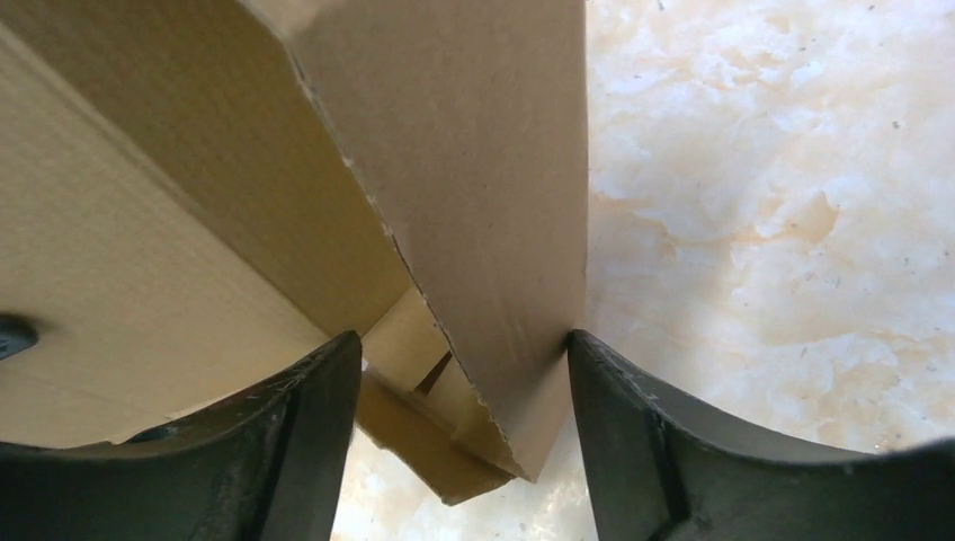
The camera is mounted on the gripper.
(1) Where's the brown cardboard box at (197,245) relative to the claw, left or right?
Solution: left
(2) How far does the camera sit from the brown cardboard box? A rough figure will do.
Solution: roughly 138 mm
